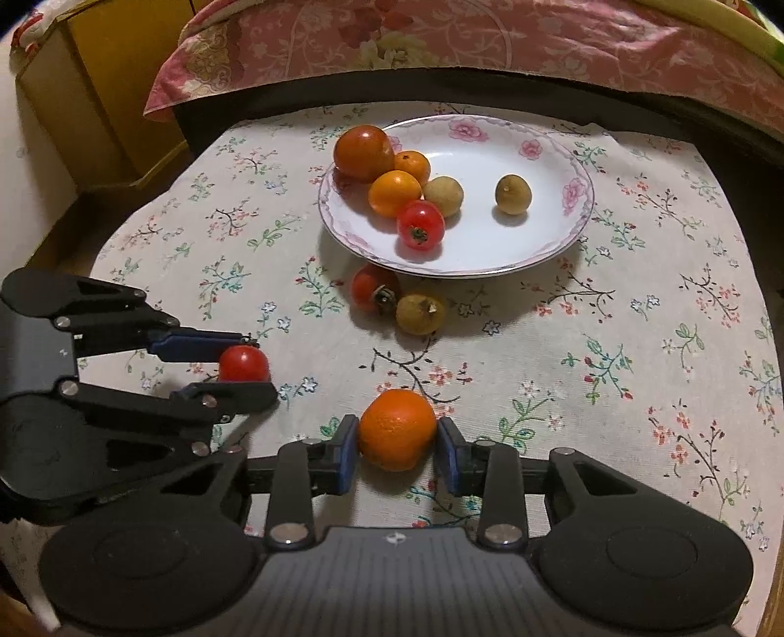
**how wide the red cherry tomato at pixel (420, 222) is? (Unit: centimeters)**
2.8 centimeters

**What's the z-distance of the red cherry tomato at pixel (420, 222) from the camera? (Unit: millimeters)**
201 millimeters

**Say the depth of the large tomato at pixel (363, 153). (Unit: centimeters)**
21.8 centimeters

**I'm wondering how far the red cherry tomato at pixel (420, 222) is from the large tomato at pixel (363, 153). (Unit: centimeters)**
6.8 centimeters

